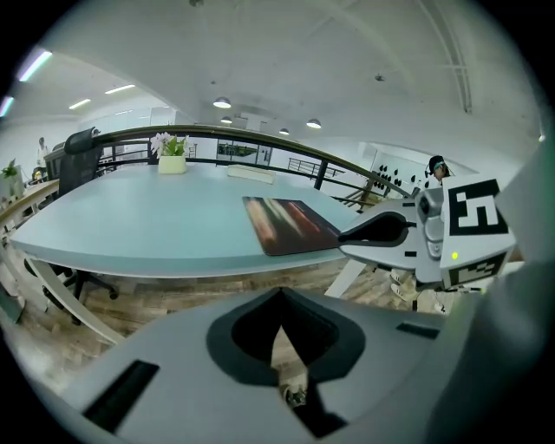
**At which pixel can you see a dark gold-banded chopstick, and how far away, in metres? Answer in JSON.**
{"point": null, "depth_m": null}

**Find a potted plant and give the pixel. Answer in JSON.**
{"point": [172, 154]}

